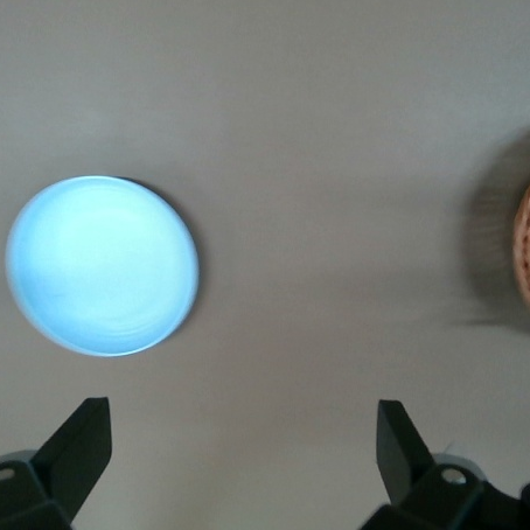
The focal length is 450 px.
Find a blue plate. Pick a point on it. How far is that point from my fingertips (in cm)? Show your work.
Where the fingertips would meet: pixel (243, 425), depth: about 16.4 cm
Blue plate: pixel (103, 260), depth: about 49.5 cm
Forward = object depth - fingertip depth = 49.5 - 16.4 = 33.1 cm
Right of the fingertips: about -17.5 cm
Down from the fingertips: about -5.6 cm
Total distance = sqrt(forward^2 + right^2 + down^2) = sqrt(33.1^2 + (-17.5)^2 + (-5.6)^2) = 37.9 cm
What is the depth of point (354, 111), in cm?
47.3
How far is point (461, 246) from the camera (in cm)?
50.3
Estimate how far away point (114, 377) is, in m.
0.532
